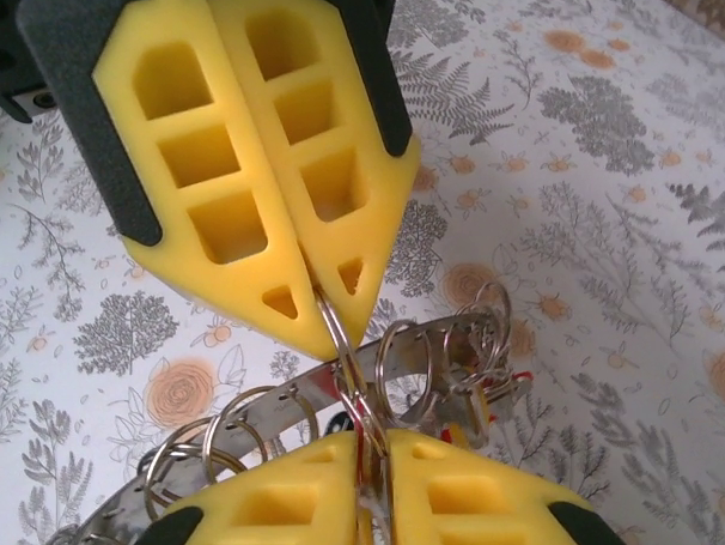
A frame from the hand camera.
### Camera distance of the spot at (74, 151)? Reply in plain English.
Maybe 38.9 cm.

### Determine whether the spot at (231, 492) is positioned farther from the camera than the spot at (255, 376). True or false?
False.

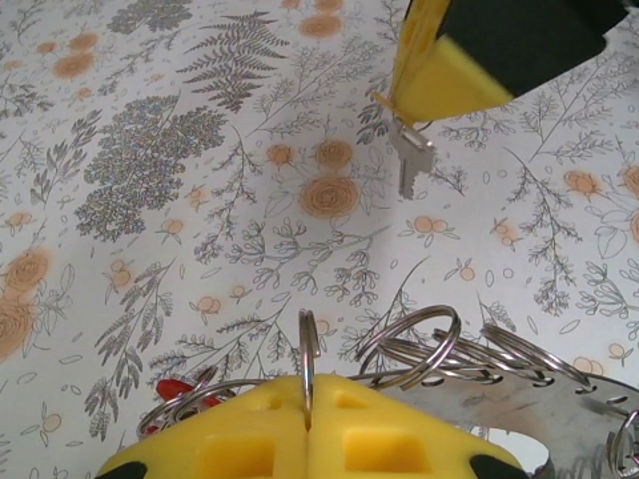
### Camera distance of the spot at (173, 13)? Reply in plain English.
Maybe 52.0 cm.

### Determine whether the spot at (289, 91) is positioned farther from the camera than the spot at (330, 312). True or false?
True.

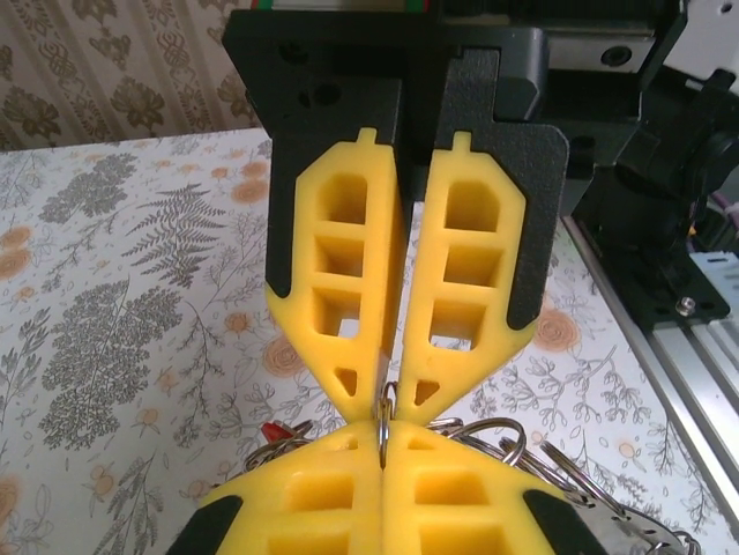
### Camera distance of the spot at (625, 454)? Reply in plain English.
Maybe 27.9 cm.

### Determine whether the spot at (656, 63) is positioned farther from the camera than the spot at (161, 519). True or false?
False.

